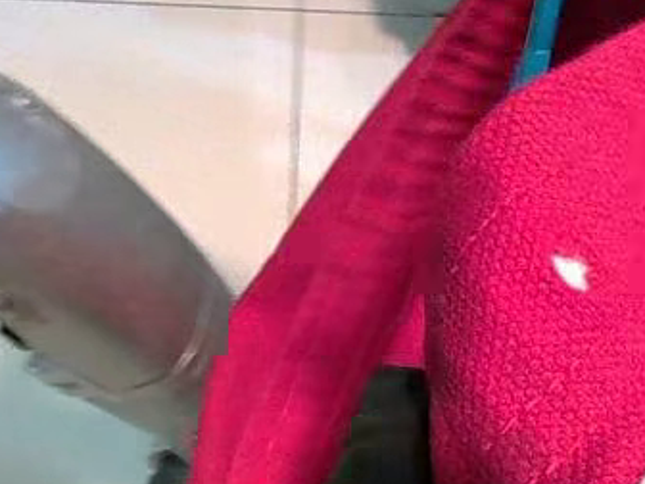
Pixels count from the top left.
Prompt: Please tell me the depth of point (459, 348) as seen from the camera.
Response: The camera is 6.6 centimeters from point (459, 348).

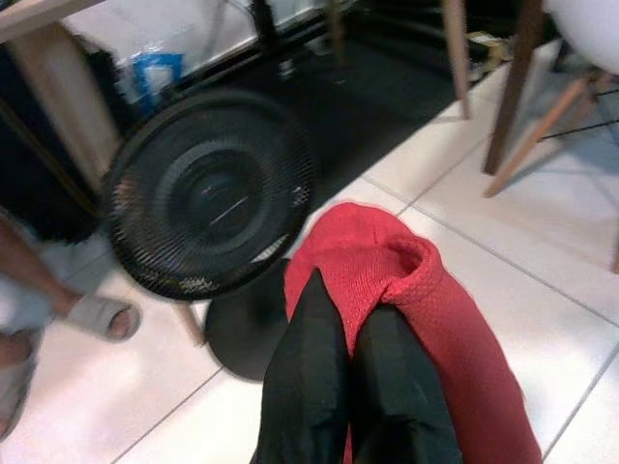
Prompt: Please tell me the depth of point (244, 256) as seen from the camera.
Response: The camera is 69.4 centimeters from point (244, 256).

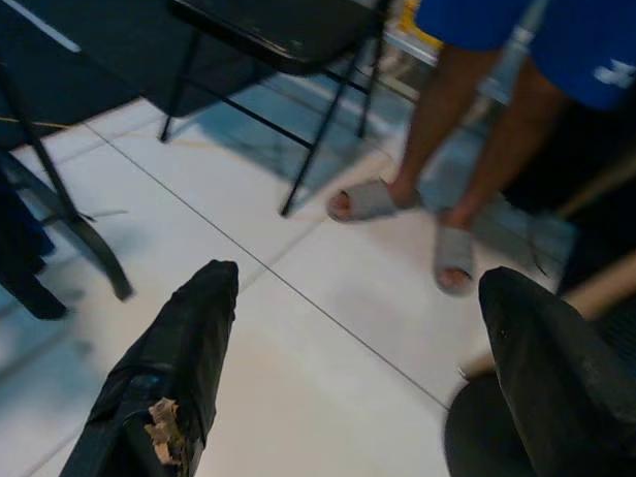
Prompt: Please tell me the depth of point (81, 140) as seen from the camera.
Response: The camera is 104.7 centimeters from point (81, 140).

